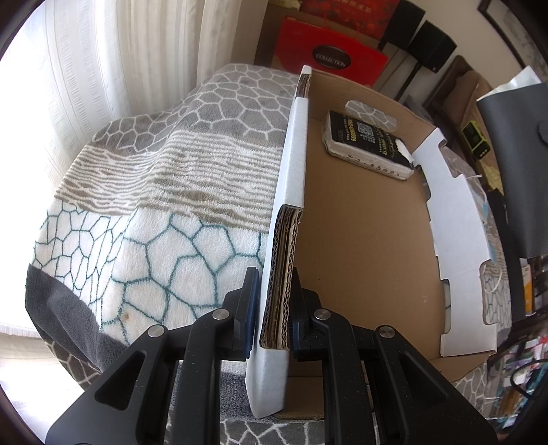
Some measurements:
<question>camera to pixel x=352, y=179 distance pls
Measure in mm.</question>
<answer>183 mm.</answer>
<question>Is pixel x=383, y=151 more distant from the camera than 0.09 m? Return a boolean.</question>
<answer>True</answer>
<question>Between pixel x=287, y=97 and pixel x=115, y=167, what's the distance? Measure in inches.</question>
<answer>9.3 in.</answer>
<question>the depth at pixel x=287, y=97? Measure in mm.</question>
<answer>234 mm.</answer>
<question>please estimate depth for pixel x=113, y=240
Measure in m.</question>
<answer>0.157 m.</answer>
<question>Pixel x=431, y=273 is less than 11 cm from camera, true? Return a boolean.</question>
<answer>False</answer>
